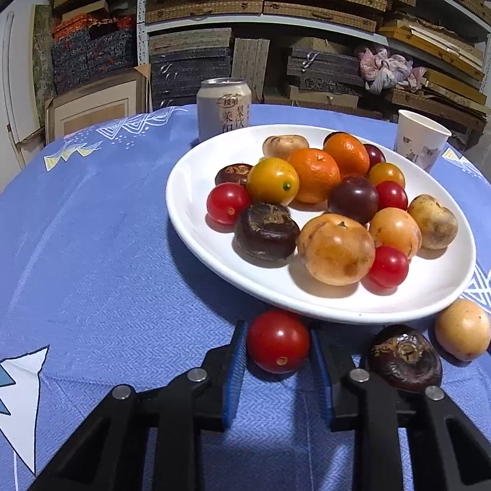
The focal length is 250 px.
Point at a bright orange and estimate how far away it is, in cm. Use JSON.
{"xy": [318, 171], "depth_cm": 17.6}
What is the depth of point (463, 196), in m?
0.279
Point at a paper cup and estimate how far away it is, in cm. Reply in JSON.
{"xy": [422, 138], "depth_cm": 22.5}
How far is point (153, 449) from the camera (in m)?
0.086
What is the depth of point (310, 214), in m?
0.195
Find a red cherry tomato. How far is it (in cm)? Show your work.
Position in the image: (277, 339)
Endpoints: (247, 342), (309, 342)
Apparent span = 309 - 247 = 62 px
Physical span: about 2.8 cm
Distance = focal length * physical span / apparent span = 250 * 2.8 / 62 = 11.3 cm
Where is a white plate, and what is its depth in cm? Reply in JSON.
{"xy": [434, 283], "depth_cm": 14.7}
